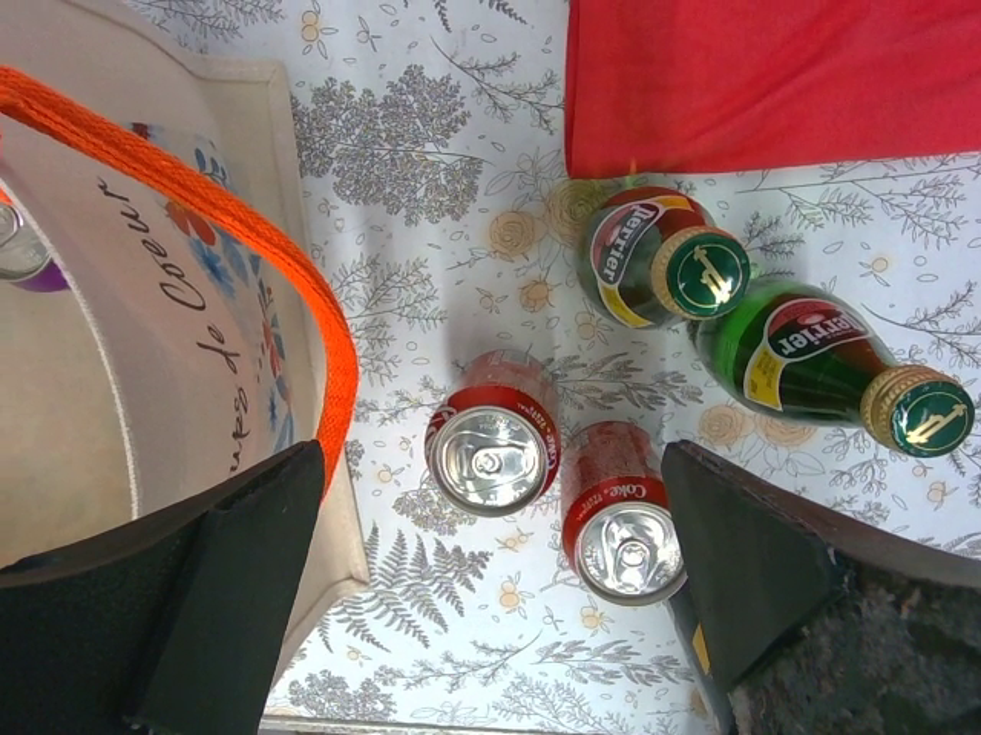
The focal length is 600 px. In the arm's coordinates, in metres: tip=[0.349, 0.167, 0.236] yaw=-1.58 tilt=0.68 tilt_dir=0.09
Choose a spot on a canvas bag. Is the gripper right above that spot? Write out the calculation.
Canvas bag: at (161, 375)
Going straight down, the gripper lands at: (528, 330)
Gap right in the image ≈ -0.103 m
Gap up in the image ≈ 0.013 m, ignoring height (the point only appears below the landing spot because of the viewpoint)
Image right, in the arm's axes = (cos(yaw), sin(yaw)) = (cos(-1.58), sin(-1.58)) = (-0.009, -1.000)
Image up, in the arm's axes = (-sin(yaw), cos(yaw)) = (1.000, -0.009)
Move = gap right × image right + gap up × image up = -0.103 × (-0.009, -1.000) + 0.013 × (1.000, -0.009) = (0.014, 0.103) m
New position = tip + move = (0.349, 0.167) + (0.014, 0.103) = (0.363, 0.270) m
Length of the move = √(0.014² + 0.103²) = 0.104 m
Lined up (within 0.02 m)? 0.104 ≥ 0.02, so no
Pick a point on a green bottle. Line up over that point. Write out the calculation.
Green bottle: at (794, 356)
Going straight down, the gripper lands at: (528, 330)
Gap right in the image ≈ 0.111 m
Gap up in the image ≈ 0.007 m, ignoring height (the point only appears below the landing spot because of the viewpoint)
Image right, in the arm's axes = (cos(yaw), sin(yaw)) = (cos(-1.58), sin(-1.58)) = (-0.009, -1.000)
Image up, in the arm's axes = (-sin(yaw), cos(yaw)) = (1.000, -0.009)
Move = gap right × image right + gap up × image up = 0.111 × (-0.009, -1.000) + 0.007 × (1.000, -0.009) = (0.006, -0.111) m
New position = tip + move = (0.349, 0.167) + (0.006, -0.111) = (0.355, 0.056) m
Length of the move = √(0.006² + (-0.111)²) = 0.111 m
Lined up to begin with (within 0.02 m)? 0.111 ≥ 0.02, so no
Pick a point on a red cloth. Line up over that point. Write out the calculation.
Red cloth: at (679, 84)
Going straight down, the gripper lands at: (528, 330)
Gap right in the image ≈ 0.082 m
Gap up in the image ≈ 0.138 m
Image right, in the arm's axes = (cos(yaw), sin(yaw)) = (cos(-1.58), sin(-1.58)) = (-0.009, -1.000)
Image up, in the arm's axes = (-sin(yaw), cos(yaw)) = (1.000, -0.009)
Move = gap right × image right + gap up × image up = 0.082 × (-0.009, -1.000) + 0.138 × (1.000, -0.009) = (0.137, -0.083) m
New position = tip + move = (0.349, 0.167) + (0.137, -0.083) = (0.486, 0.084) m
Length of the move = √(0.137² + (-0.083)²) = 0.160 m
Lined up to begin with (within 0.02 m)? 0.160 ≥ 0.02, so no
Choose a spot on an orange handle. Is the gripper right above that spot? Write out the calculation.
Orange handle: at (32, 103)
Going straight down, the gripper lands at: (528, 330)
Gap right in the image ≈ -0.116 m
Gap up in the image ≈ 0.086 m
Image right, in the arm's axes = (cos(yaw), sin(yaw)) = (cos(-1.58), sin(-1.58)) = (-0.009, -1.000)
Image up, in the arm's axes = (-sin(yaw), cos(yaw)) = (1.000, -0.009)
Move = gap right × image right + gap up × image up = -0.116 × (-0.009, -1.000) + 0.086 × (1.000, -0.009) = (0.087, 0.115) m
New position = tip + move = (0.349, 0.167) + (0.087, 0.115) = (0.436, 0.282) m
Length of the move = √(0.087² + 0.115²) = 0.144 m
Lined up (within 0.02 m)? 0.144 ≥ 0.02, so no
